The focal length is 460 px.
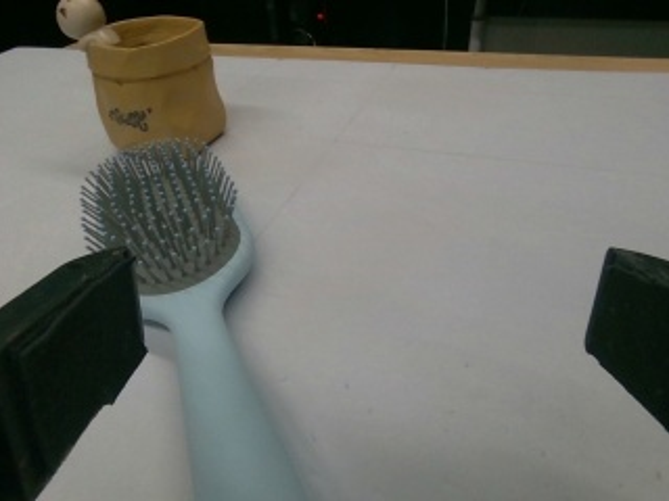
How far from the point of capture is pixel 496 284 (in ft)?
0.66

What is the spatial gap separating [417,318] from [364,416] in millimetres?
49

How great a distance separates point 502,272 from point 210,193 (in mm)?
139

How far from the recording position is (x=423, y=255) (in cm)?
21.7

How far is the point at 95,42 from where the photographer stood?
27.1 cm

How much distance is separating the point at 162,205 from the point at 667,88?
347 millimetres

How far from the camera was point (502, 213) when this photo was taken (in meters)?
0.23

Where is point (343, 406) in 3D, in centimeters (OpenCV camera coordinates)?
(0.3, 5.6, 16.1)

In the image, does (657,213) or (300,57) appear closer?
(657,213)

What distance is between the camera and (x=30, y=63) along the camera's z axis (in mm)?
522

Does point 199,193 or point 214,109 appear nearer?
point 199,193

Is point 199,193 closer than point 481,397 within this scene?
No

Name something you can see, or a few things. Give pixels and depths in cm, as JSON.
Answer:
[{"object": "hairbrush", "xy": [187, 303], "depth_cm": 17.8}]

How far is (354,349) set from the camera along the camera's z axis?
180 mm

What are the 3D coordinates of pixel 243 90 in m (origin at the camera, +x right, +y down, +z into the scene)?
(-0.081, -0.142, 0.400)

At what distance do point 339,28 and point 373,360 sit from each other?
1.91 meters

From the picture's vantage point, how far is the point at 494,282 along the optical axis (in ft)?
0.66

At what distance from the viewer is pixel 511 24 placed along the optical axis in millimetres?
1485
